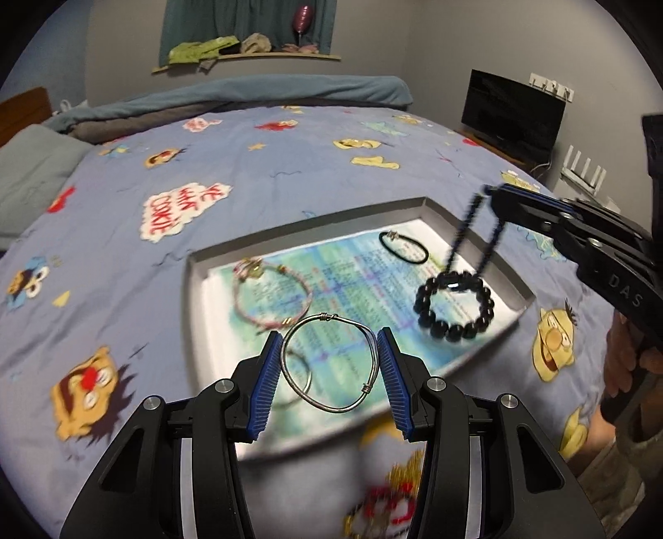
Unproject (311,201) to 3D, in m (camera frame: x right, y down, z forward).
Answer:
(-0.028, -0.103, 0.351)

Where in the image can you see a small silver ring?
(308, 375)

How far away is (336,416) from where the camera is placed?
0.505 ft

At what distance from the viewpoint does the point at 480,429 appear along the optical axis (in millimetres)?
61

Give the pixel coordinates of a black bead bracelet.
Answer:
[431,326]

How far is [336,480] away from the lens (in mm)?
130

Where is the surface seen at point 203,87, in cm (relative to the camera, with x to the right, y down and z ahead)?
(-53.7, -78.5, 75.7)

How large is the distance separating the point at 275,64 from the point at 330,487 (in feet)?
7.920

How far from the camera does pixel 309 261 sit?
0.262 metres

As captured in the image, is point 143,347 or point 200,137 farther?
point 200,137

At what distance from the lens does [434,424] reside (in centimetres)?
6.1

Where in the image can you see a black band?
[423, 255]

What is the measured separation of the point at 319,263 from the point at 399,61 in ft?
8.932

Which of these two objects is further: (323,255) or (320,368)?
(323,255)

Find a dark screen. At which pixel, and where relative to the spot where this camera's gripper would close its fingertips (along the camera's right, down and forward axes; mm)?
(512,112), offset (1082, -1002, 875)

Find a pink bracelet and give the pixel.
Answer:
(307, 290)

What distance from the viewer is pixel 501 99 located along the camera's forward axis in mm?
1030

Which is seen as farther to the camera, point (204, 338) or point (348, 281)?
point (348, 281)

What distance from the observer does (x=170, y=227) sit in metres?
0.289

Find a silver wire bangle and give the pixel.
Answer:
(332, 407)

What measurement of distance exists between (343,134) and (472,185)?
36.3 centimetres

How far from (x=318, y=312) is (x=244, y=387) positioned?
0.469ft

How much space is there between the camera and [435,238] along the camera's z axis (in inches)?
11.82
